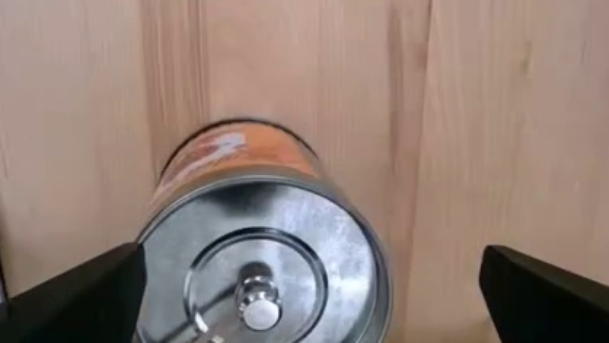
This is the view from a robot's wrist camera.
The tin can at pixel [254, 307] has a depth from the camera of 12 centimeters.
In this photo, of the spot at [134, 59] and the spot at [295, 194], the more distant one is the spot at [134, 59].
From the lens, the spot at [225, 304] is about 13 centimeters away.
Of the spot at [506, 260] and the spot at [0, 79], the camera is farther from the spot at [0, 79].
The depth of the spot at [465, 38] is 21 centimeters.
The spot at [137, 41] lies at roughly 19 centimeters from the camera.
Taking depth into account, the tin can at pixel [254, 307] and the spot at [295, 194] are 3 centimeters apart.
